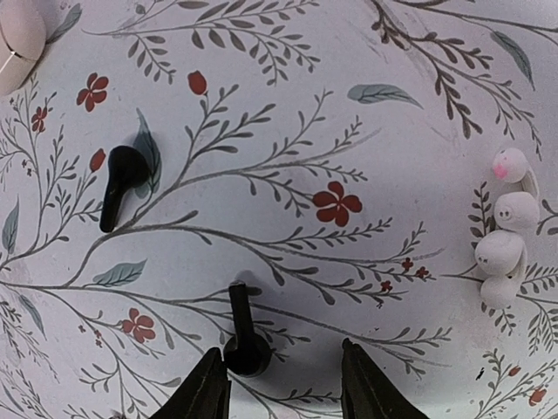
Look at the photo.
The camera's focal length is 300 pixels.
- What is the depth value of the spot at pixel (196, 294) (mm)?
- 98 millimetres
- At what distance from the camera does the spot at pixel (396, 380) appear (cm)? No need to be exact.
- 9 centimetres
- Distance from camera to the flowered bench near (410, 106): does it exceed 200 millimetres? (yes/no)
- no
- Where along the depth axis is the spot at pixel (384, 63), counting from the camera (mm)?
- 88 millimetres
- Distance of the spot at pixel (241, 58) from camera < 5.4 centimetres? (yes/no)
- no
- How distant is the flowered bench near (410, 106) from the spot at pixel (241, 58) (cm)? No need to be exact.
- 6 centimetres
